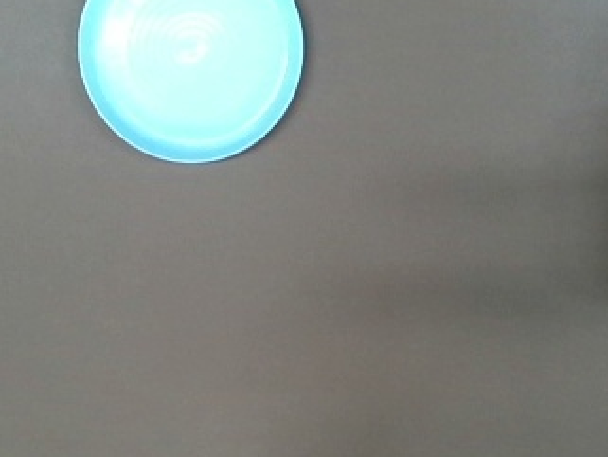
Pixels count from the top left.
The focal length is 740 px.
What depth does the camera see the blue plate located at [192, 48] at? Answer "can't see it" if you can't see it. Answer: 60.5 centimeters from the camera.
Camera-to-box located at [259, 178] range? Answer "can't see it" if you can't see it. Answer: can't see it
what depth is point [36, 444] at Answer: I'd estimate 68.2 centimeters.
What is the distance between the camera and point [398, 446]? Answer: It's about 68.5 centimeters away.
